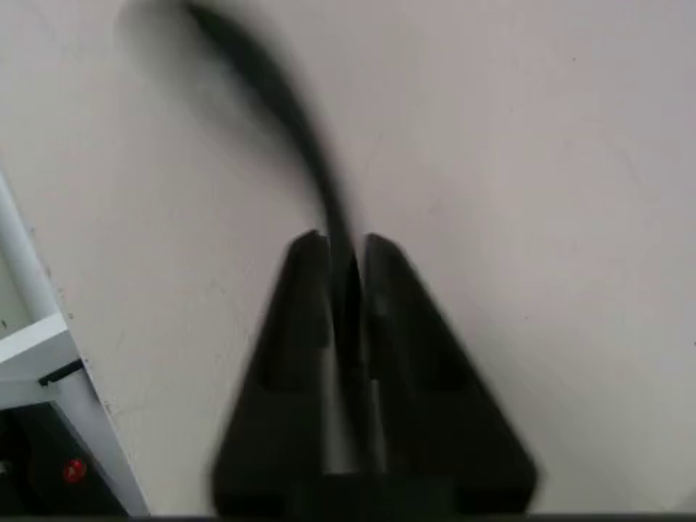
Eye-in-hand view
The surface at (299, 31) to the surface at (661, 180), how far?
The distance is about 4.7 inches.
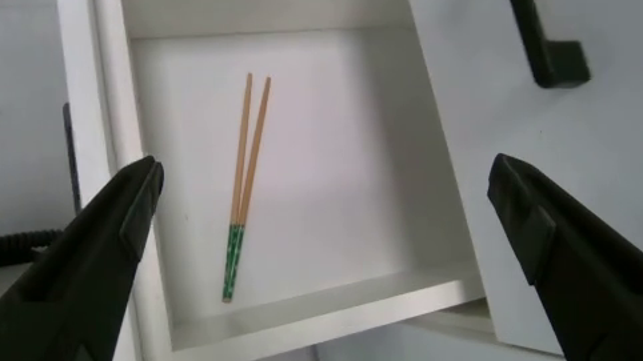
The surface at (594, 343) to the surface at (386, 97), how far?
The distance is about 16.7 inches.
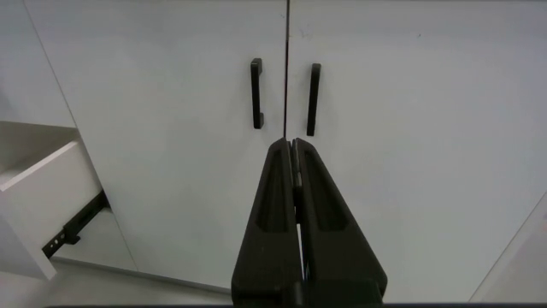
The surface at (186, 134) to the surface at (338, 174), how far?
The distance is about 10.6 inches.
